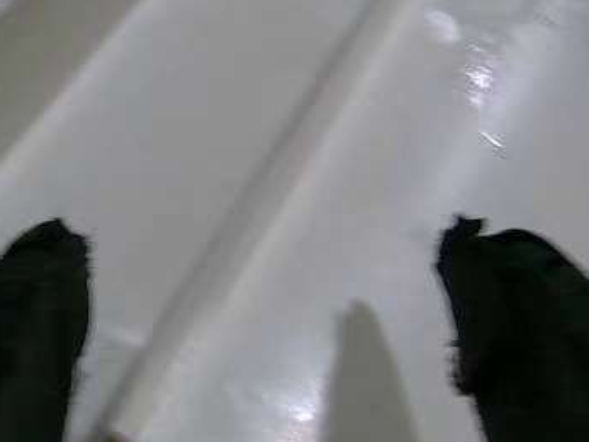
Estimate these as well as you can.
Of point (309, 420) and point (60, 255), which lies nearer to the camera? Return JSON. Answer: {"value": "point (60, 255)"}
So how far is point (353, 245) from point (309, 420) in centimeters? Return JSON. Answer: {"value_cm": 3.5}
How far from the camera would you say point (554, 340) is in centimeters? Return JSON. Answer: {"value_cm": 7.8}
